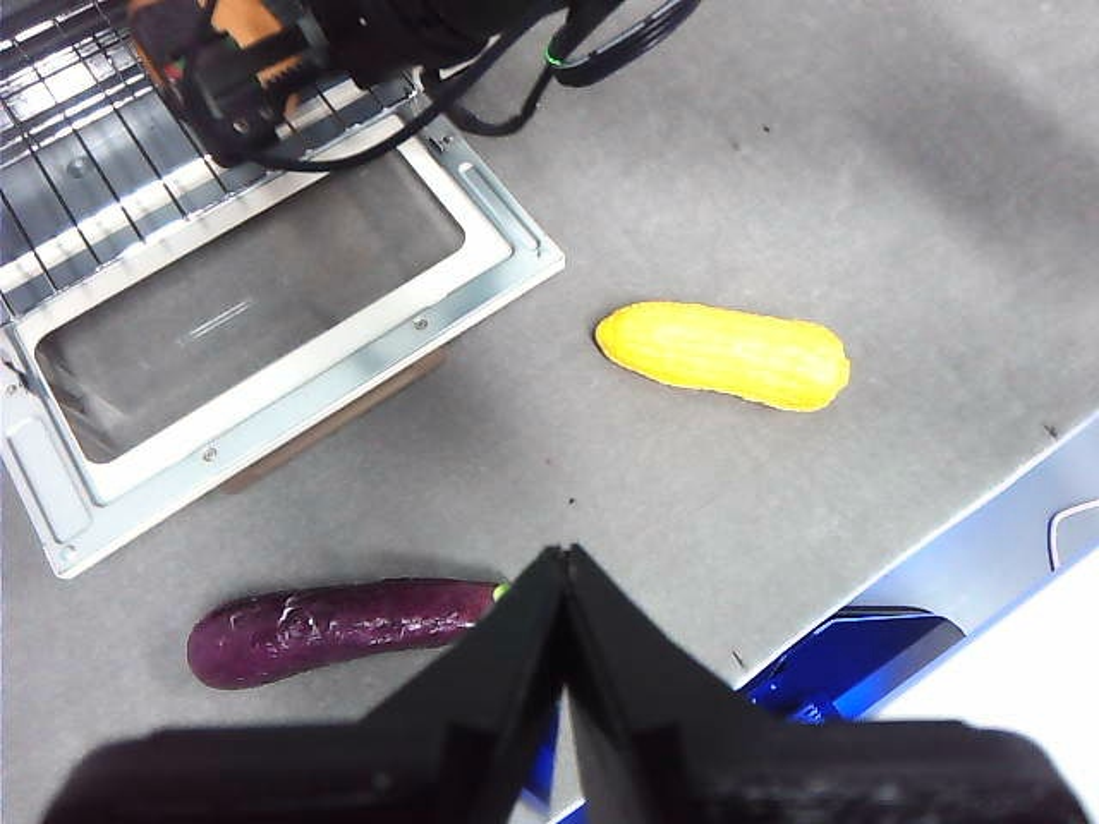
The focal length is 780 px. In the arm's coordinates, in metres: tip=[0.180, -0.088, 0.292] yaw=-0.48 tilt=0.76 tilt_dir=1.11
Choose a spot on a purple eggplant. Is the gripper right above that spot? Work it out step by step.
Purple eggplant: at (335, 627)
Spot straight below the gripper: (581, 701)
Error right in the picture ≈ -0.113 m
Error up in the picture ≈ 0.031 m
Picture right, in the arm's axes = (cos(yaw), sin(yaw)) = (cos(-0.48), sin(-0.48)) = (0.887, -0.462)
Picture up, in the arm's axes = (-sin(yaw), cos(yaw)) = (0.462, 0.887)
Move = error right * picture right + error up * picture up = -0.113 * (0.887, -0.462) + 0.031 * (0.462, 0.887) = (-0.086, 0.080) m
Goal = tip + move = (0.180, -0.088) + (-0.086, 0.080) = (0.094, -0.008) m
Distance to move = sqrt((-0.086)^2 + 0.080^2) = 0.117 m
Lined up (within 0.02 m)? 0.117 >= 0.02, so no
